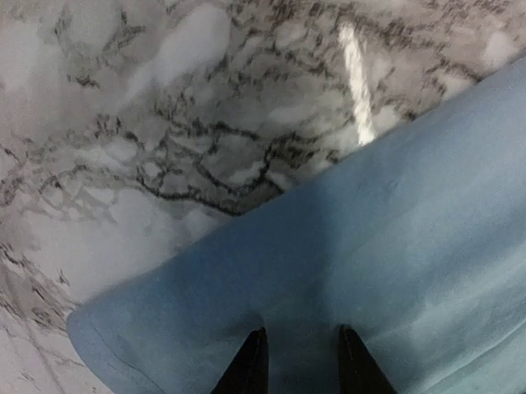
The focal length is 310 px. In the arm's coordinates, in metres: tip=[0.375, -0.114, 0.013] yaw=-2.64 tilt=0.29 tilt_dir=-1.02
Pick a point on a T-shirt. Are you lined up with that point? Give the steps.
T-shirt: pixel (442, 222)
Spot straight below the gripper: (303, 341)
Offset right in the picture ≈ 0.043 m
Offset up in the picture ≈ 0.040 m
Picture right, in the arm's axes = (cos(yaw), sin(yaw)) = (cos(-2.64), sin(-2.64)) = (-0.877, -0.481)
Picture up, in the arm's axes = (-sin(yaw), cos(yaw)) = (0.481, -0.877)
Move = offset right · picture right + offset up · picture up = 0.043 · (-0.877, -0.481) + 0.040 · (0.481, -0.877) = (-0.018, -0.056) m
New position = tip + move = (0.375, -0.114) + (-0.018, -0.056) = (0.357, -0.170) m
Length of the move = √((-0.018)² + (-0.056)²) = 0.059 m
Lined up (within 0.02 m)? 0.059 ≥ 0.02, so no
